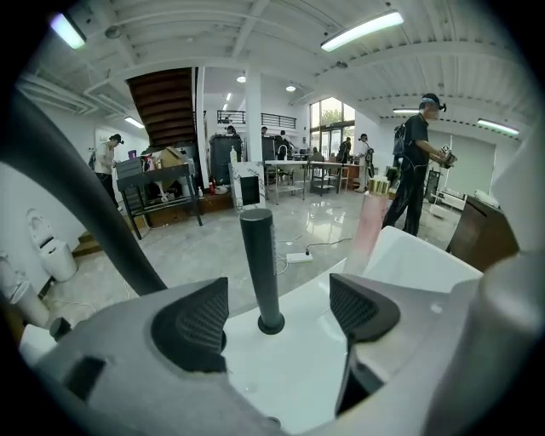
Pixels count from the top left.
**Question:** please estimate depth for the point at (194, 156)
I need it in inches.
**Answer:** 92.4 in.

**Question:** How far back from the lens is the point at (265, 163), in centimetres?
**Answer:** 241.5 cm.

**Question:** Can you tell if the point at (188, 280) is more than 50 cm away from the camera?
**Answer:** Yes.

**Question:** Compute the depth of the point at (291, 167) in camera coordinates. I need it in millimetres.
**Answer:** 2313 mm.

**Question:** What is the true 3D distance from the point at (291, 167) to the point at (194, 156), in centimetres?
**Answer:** 207.6 cm.

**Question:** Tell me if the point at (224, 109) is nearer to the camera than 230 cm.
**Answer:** No.

